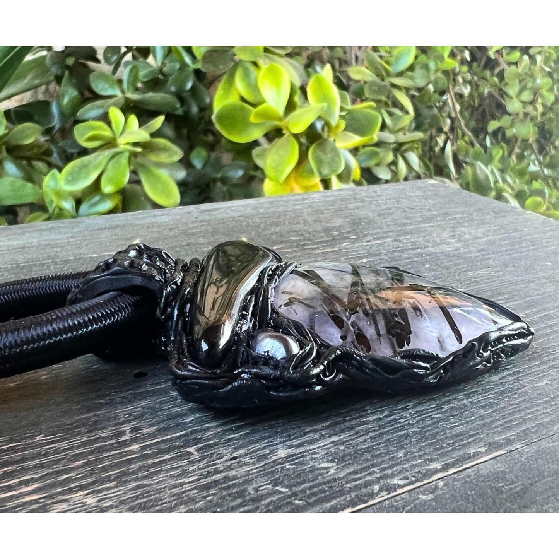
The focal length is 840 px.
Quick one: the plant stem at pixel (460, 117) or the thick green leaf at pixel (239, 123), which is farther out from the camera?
The plant stem is deeper.
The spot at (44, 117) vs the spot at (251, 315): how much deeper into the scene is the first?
Roughly 0.265 meters farther from the camera.
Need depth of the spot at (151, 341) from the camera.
Around 0.325 meters.
